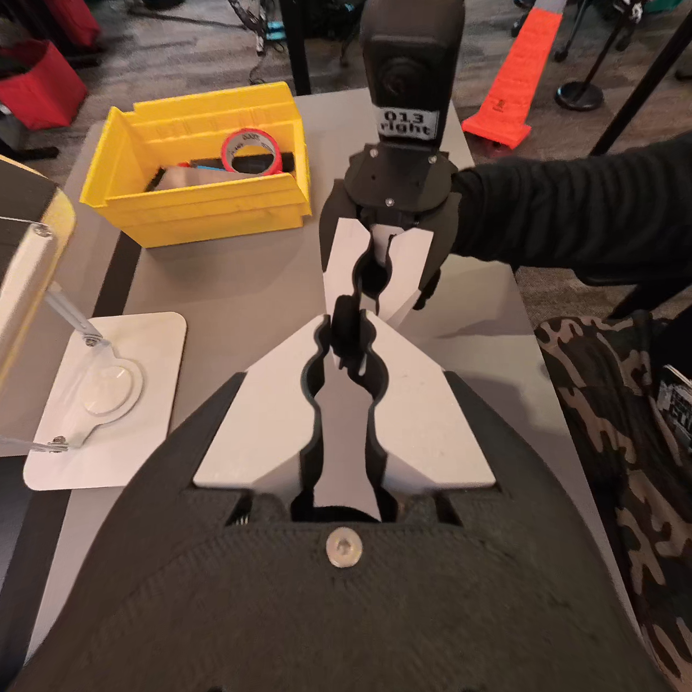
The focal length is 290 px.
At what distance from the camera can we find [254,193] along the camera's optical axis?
39.4 centimetres

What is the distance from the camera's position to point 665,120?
1.54 meters

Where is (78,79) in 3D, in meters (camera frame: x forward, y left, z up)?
(1.940, 1.786, 1.784)

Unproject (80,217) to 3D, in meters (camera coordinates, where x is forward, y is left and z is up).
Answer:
(0.515, 0.471, 0.227)

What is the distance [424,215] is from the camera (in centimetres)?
19.0

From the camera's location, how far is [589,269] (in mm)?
323

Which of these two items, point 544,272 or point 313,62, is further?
point 313,62

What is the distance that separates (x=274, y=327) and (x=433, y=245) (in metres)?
0.27

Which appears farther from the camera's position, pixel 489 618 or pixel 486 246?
pixel 486 246

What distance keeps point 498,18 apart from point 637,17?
81.8 centimetres

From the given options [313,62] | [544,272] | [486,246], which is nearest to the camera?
[486,246]

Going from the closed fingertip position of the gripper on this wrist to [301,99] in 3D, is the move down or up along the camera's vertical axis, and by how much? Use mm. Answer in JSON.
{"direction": "up", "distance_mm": 504}

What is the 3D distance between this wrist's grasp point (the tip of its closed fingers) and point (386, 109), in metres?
0.12

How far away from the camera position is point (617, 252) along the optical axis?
28.1 cm

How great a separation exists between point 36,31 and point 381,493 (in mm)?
3585

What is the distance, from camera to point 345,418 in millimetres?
349

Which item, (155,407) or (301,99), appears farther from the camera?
(301,99)

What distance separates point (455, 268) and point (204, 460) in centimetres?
42.4

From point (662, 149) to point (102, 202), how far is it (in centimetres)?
64.0

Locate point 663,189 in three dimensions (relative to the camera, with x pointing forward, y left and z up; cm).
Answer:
(25.0, -27.3, 13.4)

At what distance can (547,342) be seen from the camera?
426 mm

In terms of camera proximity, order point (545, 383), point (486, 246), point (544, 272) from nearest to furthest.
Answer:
point (486, 246)
point (545, 383)
point (544, 272)

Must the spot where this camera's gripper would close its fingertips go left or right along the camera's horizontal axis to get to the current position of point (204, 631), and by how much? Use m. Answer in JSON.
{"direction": "left", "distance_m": 0.020}

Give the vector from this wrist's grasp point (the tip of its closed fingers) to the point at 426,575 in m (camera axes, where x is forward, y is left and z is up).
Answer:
(-0.106, -0.013, -0.052)

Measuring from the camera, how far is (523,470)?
0.214 ft

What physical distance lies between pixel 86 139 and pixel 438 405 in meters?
0.90

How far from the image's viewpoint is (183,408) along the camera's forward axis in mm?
367
